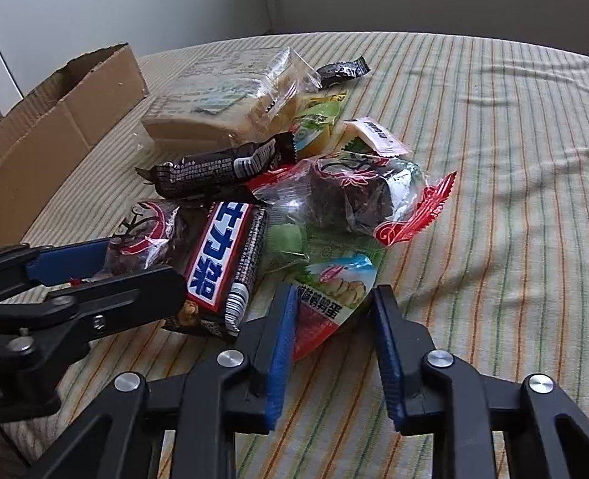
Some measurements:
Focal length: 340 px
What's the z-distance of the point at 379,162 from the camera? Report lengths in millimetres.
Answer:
136 millimetres
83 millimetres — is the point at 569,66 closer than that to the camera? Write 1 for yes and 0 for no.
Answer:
0
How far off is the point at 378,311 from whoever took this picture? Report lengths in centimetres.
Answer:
10.0 centimetres
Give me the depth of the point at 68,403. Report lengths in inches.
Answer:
5.0 inches
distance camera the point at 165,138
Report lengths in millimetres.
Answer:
223 millimetres
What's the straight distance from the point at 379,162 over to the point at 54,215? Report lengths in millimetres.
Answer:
247 millimetres
